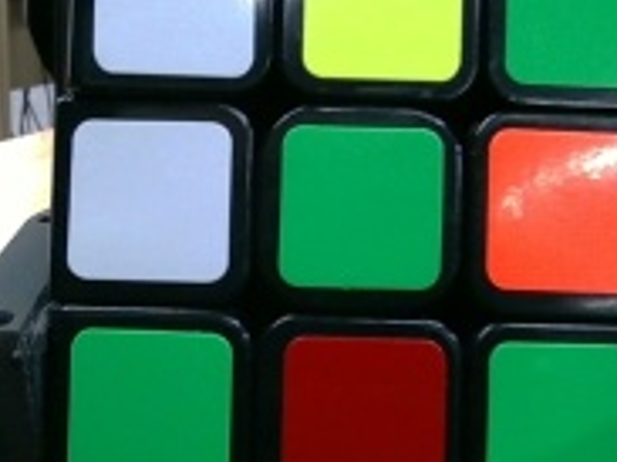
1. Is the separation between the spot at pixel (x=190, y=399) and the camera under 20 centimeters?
yes
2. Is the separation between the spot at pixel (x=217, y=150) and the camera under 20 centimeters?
yes
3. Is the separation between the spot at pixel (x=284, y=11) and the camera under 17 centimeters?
yes
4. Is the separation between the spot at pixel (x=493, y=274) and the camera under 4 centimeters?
no
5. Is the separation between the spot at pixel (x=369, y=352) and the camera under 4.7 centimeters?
no
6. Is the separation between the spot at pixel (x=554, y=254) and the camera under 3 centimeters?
no
